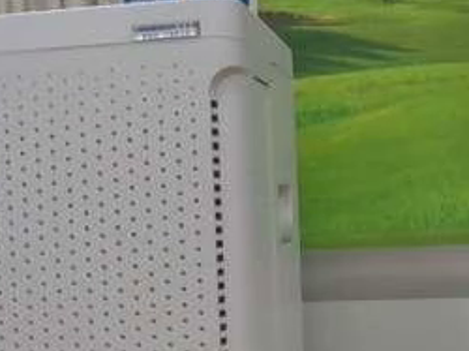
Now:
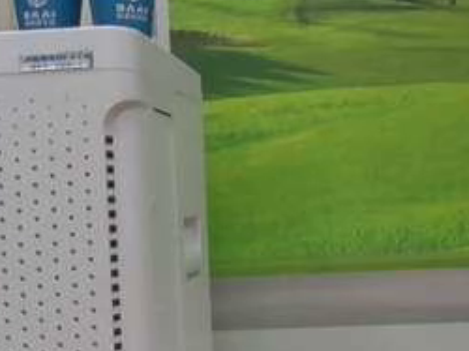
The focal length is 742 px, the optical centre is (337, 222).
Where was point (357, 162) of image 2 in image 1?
[440, 137]
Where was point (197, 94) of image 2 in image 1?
[289, 68]
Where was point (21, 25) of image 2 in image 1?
[129, 1]
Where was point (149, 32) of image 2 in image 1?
[248, 5]
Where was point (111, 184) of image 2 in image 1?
[216, 146]
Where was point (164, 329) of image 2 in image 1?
[263, 286]
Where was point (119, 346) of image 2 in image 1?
[223, 299]
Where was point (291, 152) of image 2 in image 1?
[375, 128]
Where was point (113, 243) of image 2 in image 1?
[217, 201]
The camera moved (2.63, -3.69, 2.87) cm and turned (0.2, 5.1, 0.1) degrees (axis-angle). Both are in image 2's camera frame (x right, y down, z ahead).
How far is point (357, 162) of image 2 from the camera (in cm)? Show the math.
Match in image 1: (440, 137)
Lens distortion: small
Corrected for the turn = (440, 137) rotated by (-0.2, -5.1, -0.1) degrees = (373, 140)
Shift in y = 140 − 162 = -22 px
Pixels from centre = 140 − 222 = -82 px
Depth = (focal length × move down − pixels from centre × move ahead) ÷ shift = (742 × (-3.69) − (-82) × 2.87) ÷ (-22) = (-2737.98 − (-235.34)) ÷ (-22) = -2502.64 ÷ (-22) = 113.8 cm
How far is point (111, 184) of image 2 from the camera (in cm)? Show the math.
Match in image 1: (216, 146)
Lens distortion: small
Corrected for the turn = (216, 146) rotated by (-0.2, -5.1, -0.1) degrees = (147, 147)
Shift in y = 147 − 184 = -37 px
Pixels from centre = 147 − 222 = -75 px
Depth = (focal length × move down − pixels from centre × move ahead) ÷ shift = (742 × (-3.69) − (-75) × 2.87) ÷ (-37) = (-2737.98 − (-215.25)) ÷ (-37) = -2522.73 ÷ (-37) = 68.2 cm
